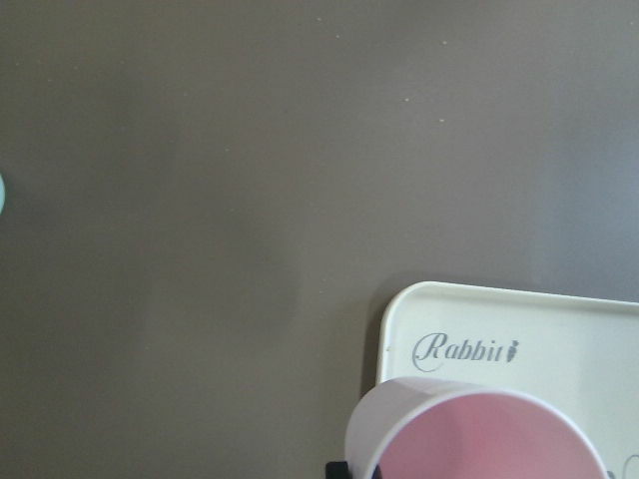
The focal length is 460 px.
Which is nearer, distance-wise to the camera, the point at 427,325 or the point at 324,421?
the point at 324,421

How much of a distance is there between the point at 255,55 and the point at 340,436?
0.902ft

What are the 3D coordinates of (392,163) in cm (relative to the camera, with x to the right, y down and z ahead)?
(5.6, -6.1, 35.7)

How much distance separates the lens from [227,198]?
1.036 ft

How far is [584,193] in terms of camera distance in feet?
1.353

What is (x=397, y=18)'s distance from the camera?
37.2 centimetres

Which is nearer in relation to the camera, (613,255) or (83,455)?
(83,455)

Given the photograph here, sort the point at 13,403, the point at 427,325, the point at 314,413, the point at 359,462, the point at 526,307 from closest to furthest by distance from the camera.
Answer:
the point at 359,462 → the point at 13,403 → the point at 314,413 → the point at 427,325 → the point at 526,307

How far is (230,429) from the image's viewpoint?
0.301 m

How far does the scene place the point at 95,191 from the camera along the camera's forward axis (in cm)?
29.1

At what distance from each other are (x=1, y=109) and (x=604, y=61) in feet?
1.625

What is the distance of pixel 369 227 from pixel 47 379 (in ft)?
0.755

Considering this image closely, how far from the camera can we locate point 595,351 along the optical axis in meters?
0.391

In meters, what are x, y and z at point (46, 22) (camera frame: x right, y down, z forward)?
(-0.173, -0.139, 0.292)

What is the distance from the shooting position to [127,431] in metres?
0.283

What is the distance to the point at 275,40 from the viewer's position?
33.7cm

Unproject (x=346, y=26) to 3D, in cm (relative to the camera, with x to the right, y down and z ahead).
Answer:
(2.1, -16.6, 35.7)

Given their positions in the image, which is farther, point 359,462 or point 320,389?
point 320,389

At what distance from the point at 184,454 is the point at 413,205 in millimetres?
236

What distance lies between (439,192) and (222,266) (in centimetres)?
17.9

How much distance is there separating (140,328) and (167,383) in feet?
0.126

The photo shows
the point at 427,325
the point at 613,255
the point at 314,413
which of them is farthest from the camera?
the point at 613,255

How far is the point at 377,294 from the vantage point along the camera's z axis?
0.341m
